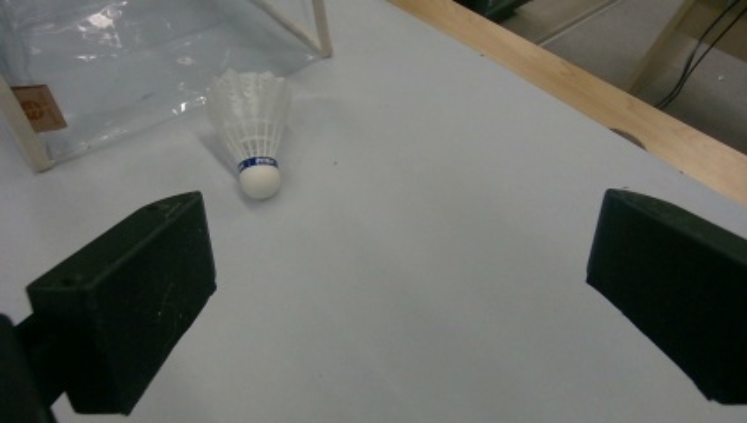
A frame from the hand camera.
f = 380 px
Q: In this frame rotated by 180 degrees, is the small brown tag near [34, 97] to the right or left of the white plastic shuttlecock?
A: right
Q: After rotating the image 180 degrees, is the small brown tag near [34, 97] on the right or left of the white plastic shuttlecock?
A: right
